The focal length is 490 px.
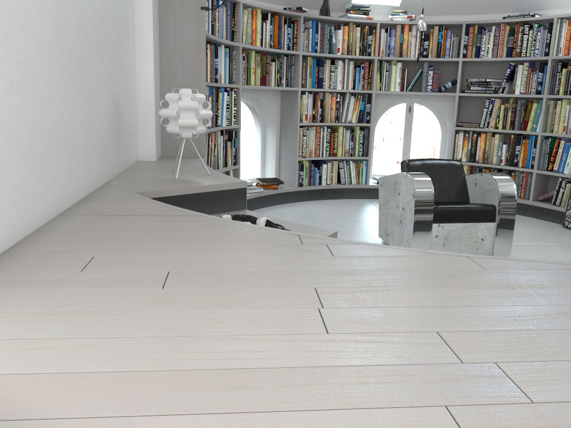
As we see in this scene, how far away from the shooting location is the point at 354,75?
5.73m

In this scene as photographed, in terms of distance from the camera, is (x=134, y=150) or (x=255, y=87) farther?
(x=255, y=87)

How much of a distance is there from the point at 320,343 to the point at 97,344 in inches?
17.8

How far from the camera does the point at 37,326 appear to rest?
41.8 inches

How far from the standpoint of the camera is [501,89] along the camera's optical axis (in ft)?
17.6

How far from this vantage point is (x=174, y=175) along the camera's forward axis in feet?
9.92

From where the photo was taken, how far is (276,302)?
1.22 metres

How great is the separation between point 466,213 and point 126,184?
240cm

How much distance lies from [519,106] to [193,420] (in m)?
5.39

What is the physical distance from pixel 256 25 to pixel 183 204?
2.83 meters

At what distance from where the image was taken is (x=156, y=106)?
3.63 m

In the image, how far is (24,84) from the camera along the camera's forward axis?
1673mm

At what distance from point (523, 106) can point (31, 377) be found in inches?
216

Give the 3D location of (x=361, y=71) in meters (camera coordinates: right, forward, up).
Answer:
(0.87, 5.69, 1.47)

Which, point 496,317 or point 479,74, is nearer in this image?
point 496,317

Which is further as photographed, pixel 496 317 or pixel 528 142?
pixel 528 142

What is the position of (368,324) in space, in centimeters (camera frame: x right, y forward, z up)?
(19, 112, -28)

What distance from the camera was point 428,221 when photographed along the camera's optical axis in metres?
3.57

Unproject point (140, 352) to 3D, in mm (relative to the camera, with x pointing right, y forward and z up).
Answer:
(-284, 969, -301)

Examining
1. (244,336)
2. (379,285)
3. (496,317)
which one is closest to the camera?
(244,336)

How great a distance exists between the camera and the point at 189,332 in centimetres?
105

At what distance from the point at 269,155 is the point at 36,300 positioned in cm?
474

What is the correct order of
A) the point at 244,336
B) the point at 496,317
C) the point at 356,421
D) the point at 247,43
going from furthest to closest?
1. the point at 247,43
2. the point at 496,317
3. the point at 244,336
4. the point at 356,421
